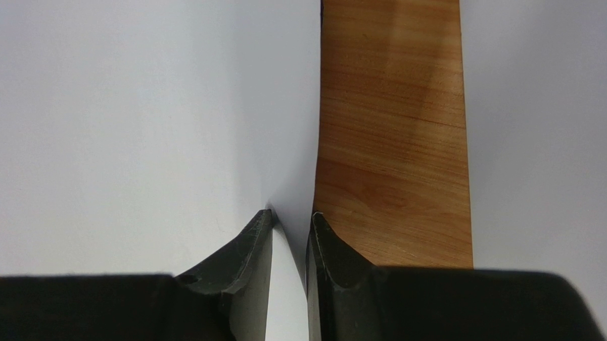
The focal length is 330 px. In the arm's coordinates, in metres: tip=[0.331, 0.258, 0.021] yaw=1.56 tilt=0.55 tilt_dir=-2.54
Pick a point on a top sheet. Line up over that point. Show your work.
Top sheet: at (119, 114)
Where the gripper would land: (288, 212)
Offset right in the image: about -0.088 m
Offset up in the image: about 0.041 m
Image right, in the arm's axes = (cos(yaw), sin(yaw)) = (cos(1.56), sin(1.56)) = (0.011, 1.000)
Image up, in the arm's axes = (-sin(yaw), cos(yaw)) = (-1.000, 0.011)
Move = offset right * image right + offset up * image up = -0.088 * (0.011, 1.000) + 0.041 * (-1.000, 0.011) = (-0.042, -0.088) m
Goal = tip + move = (0.331, 0.258) + (-0.042, -0.088) = (0.289, 0.170) m
Distance to move = sqrt((-0.042)^2 + (-0.088)^2) = 0.098 m
Lined up before moving (within 0.02 m)? 0.098 >= 0.02, so no
